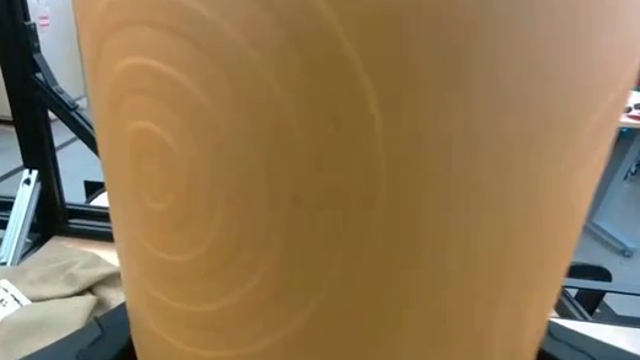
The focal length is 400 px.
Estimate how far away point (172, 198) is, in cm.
5.1
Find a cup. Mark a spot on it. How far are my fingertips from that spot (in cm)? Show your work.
Where the fingertips would meet: at (304, 285), depth ≈ 10.9 cm
Cup: at (338, 180), depth ≈ 4.3 cm
Ahead = object depth - fingertip depth = 4.3 - 10.9 = -6.6 cm
Right of the fingertips ≈ -0.3 cm
Down from the fingertips ≈ -2.3 cm
Straight-line distance = √(ahead² + right² + down²) = √((-6.6)² + (-0.3)² + (-2.3)²) = 7.0 cm
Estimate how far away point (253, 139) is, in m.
0.044
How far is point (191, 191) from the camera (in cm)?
4.9
